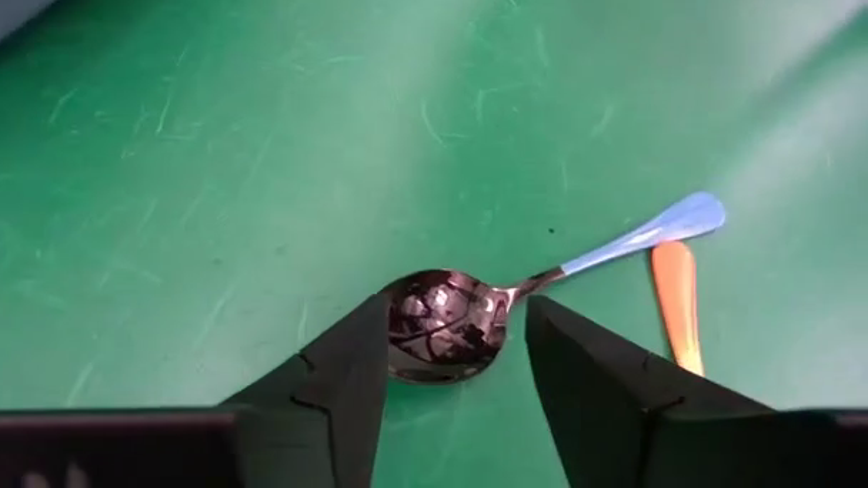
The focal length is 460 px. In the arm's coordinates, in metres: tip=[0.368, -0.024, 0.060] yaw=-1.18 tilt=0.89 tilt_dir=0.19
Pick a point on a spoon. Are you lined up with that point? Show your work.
Spoon: pixel (447, 308)
Where the gripper would land if it went straight down: (428, 347)
Offset right in the picture ≈ 0.005 m
Offset up in the picture ≈ 0.011 m
Picture right, in the arm's axes = (cos(yaw), sin(yaw)) = (cos(-1.18), sin(-1.18)) = (0.381, -0.925)
Picture up, in the arm's axes = (-sin(yaw), cos(yaw)) = (0.925, 0.381)
Move = offset right × picture right + offset up × picture up = 0.005 × (0.381, -0.925) + 0.011 × (0.925, 0.381) = (0.012, 0.000) m
Target = tip + move = (0.368, -0.024) + (0.012, 0.000) = (0.380, -0.024) m
Length of the move = √(0.012² + 0.000²) = 0.012 m
Lined up (within 0.02 m)? 0.012 < 0.02, so yes
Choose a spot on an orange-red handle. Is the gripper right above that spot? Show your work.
Orange-red handle: pixel (673, 257)
Where the gripper would land if it went straight down: (428, 347)
Offset right in the picture ≈ 0.121 m
Offset up in the picture ≈ 0.055 m
Picture right, in the arm's axes = (cos(yaw), sin(yaw)) = (cos(-1.18), sin(-1.18)) = (0.381, -0.925)
Picture up, in the arm's axes = (-sin(yaw), cos(yaw)) = (0.925, 0.381)
Move = offset right × picture right + offset up × picture up = 0.121 × (0.381, -0.925) + 0.055 × (0.925, 0.381) = (0.097, -0.091) m
Target = tip + move = (0.368, -0.024) + (0.097, -0.091) = (0.465, -0.115) m
Length of the move = √(0.097² + (-0.091)²) = 0.133 m
Lined up (within 0.02 m)? 0.133 ≥ 0.02, so no
